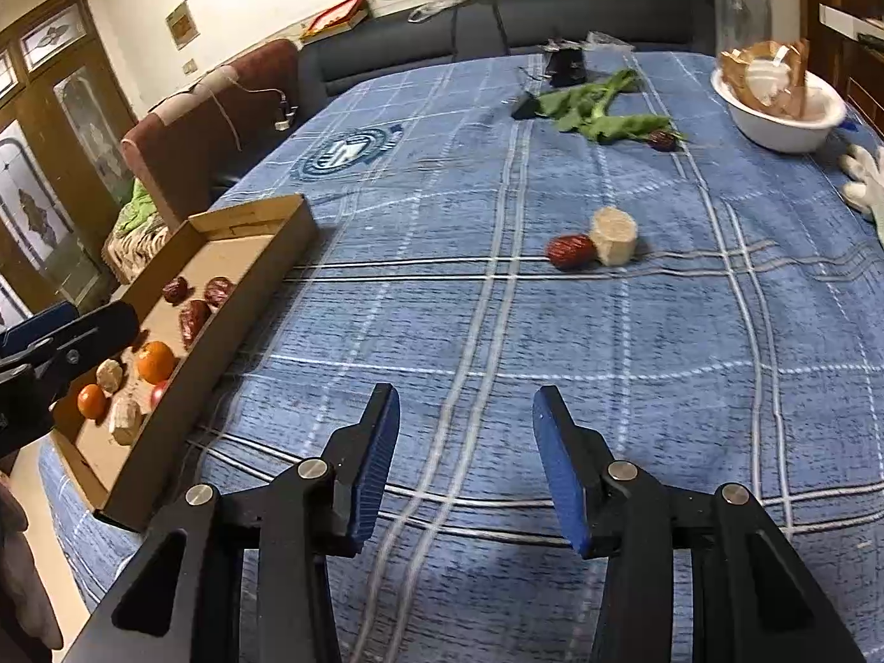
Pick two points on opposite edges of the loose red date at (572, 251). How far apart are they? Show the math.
Actual size ≈ 3.1 cm
Opposite edges: (545, 255), (596, 249)
Size in pixels = √((596 − 545)² + (255 − 249)²) = 51 px
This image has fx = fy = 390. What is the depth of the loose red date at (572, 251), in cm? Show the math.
Distance from the camera = focal length × actual size ÷ size in pixels = 390 × 3.1 ÷ 51 = 23.7 cm
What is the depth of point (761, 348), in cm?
15.9
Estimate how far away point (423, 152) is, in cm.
39.8
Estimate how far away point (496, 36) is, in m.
1.108
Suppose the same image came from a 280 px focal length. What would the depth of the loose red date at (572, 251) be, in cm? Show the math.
Distance from the camera = focal length × actual size ÷ size in pixels = 280 × 3.1 ÷ 51 = 17.0 cm
